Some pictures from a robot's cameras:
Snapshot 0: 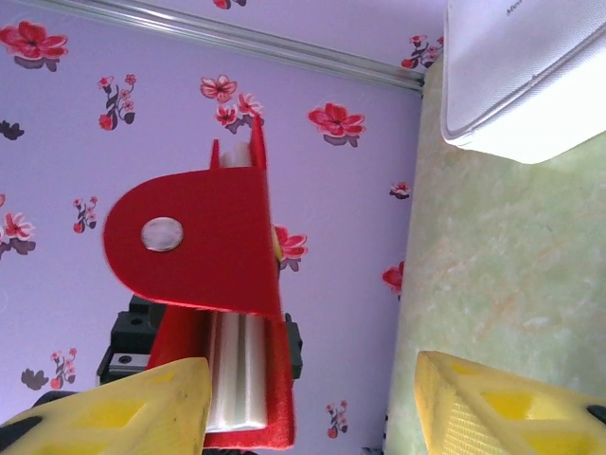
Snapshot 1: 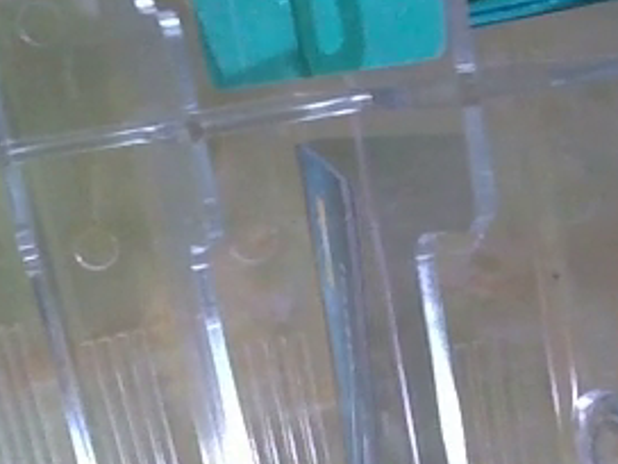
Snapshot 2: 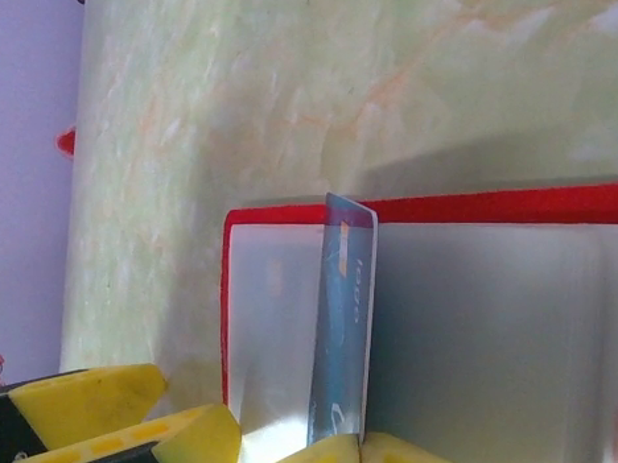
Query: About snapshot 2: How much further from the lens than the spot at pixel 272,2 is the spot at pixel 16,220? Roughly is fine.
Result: 393 mm.
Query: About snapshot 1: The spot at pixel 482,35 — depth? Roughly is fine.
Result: 178 mm.
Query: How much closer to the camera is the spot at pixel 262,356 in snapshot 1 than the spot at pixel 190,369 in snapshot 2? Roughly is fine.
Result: 49 mm.
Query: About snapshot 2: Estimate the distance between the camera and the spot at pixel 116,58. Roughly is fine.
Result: 398 mm.
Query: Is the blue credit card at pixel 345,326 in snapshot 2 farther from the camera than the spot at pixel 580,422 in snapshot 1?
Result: No.
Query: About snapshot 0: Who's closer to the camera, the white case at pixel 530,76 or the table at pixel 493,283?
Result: The white case.
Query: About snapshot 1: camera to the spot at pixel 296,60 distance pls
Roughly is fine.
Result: 102 mm.
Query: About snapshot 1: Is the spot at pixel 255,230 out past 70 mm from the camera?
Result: Yes.
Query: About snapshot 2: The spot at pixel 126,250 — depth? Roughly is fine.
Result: 335 mm.
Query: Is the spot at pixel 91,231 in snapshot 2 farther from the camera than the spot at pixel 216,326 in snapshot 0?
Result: Yes.
